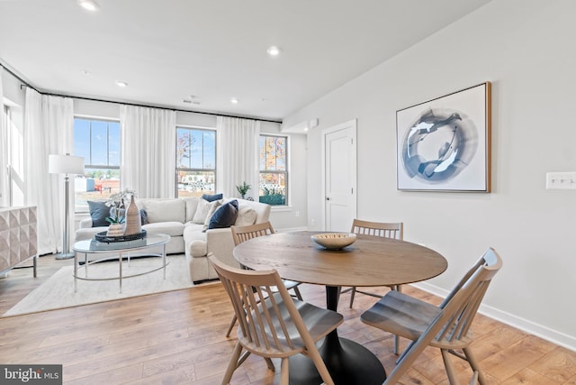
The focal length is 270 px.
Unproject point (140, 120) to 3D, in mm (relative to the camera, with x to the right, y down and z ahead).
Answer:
(-2693, -1318, 4875)

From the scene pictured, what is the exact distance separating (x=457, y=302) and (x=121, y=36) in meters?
3.46

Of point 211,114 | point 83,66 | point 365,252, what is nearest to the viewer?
point 365,252

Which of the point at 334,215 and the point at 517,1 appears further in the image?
the point at 334,215

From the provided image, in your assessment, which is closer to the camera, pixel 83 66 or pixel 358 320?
pixel 358 320

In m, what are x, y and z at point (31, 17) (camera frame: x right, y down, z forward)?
(-2.30, -1.57, 2.39)

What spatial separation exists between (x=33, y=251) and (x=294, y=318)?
12.3 feet

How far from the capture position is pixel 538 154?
1.96 m

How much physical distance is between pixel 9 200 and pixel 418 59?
5399 millimetres

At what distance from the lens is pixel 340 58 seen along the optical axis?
3152 millimetres

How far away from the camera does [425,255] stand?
1438mm

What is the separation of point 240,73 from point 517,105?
3021mm

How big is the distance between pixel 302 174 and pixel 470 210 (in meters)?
4.40

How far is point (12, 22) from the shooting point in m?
2.45

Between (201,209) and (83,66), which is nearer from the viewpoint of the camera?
(83,66)

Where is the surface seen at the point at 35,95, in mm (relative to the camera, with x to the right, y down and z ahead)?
(-3865, -1488, 4078)

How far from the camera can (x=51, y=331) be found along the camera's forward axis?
6.65 ft

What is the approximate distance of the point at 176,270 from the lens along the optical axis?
3.44 metres

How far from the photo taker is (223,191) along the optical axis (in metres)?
5.61

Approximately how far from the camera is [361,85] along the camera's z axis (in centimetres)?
363

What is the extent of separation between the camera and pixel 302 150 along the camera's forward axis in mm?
6570

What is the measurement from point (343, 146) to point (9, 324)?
403 centimetres

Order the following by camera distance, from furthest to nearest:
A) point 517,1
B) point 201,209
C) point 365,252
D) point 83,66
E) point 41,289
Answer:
point 201,209 → point 83,66 → point 41,289 → point 517,1 → point 365,252
